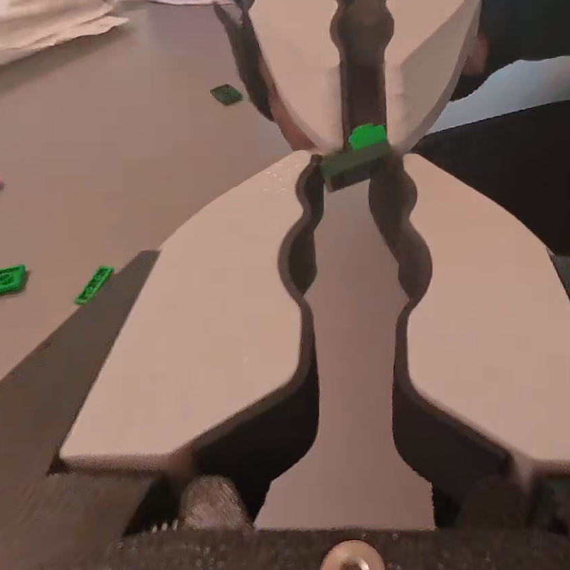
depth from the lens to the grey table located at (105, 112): 17.1 in
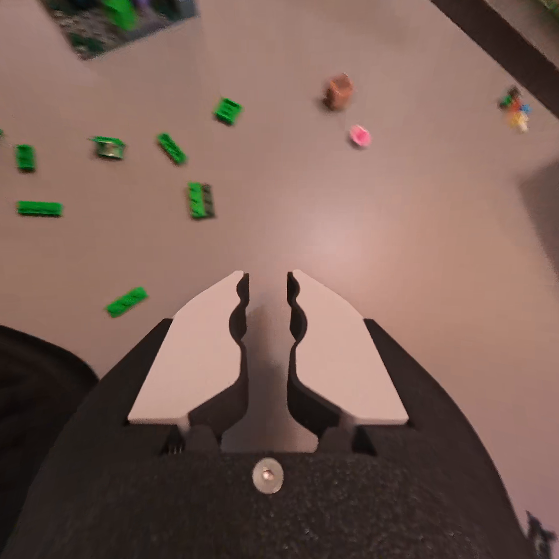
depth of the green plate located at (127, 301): 6.2 in
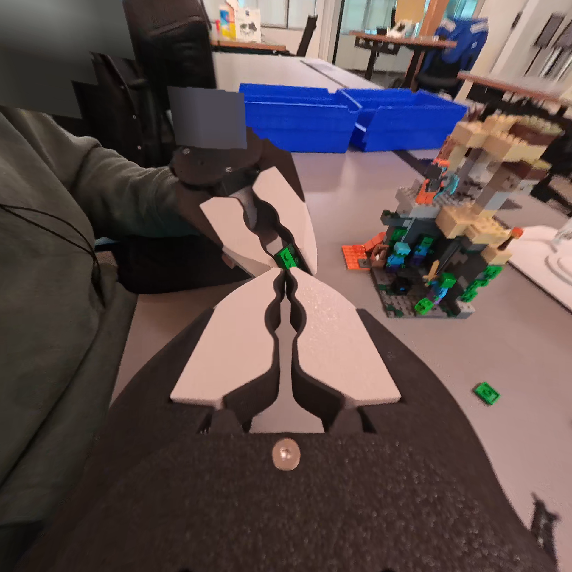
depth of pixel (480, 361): 9.8 in
